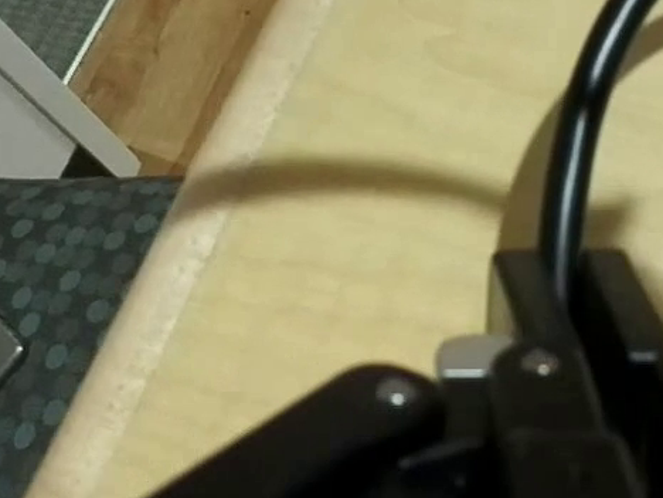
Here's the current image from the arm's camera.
Please tell me whether the spot at (58,388) or the spot at (132,31) is farther from the camera.
The spot at (132,31).
Answer this for the image: the spot at (46,378) closer to the camera than the spot at (516,379)? Answer yes or no.
No.
What is the depth value of the spot at (622,481)?
9.7 centimeters.
Tell me the distance from the viewpoint to the spot at (534,481).
9.7 centimeters.
How far back from the lens is the spot at (225,474)?
10.6 centimeters.
